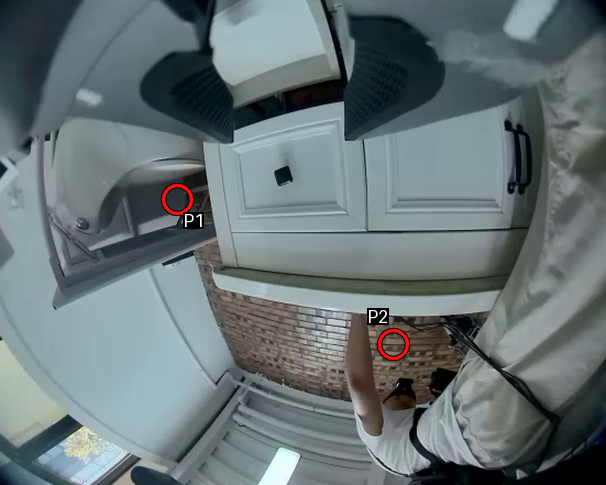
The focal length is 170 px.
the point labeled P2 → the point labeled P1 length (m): 1.740
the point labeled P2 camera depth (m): 0.925
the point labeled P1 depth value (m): 0.956
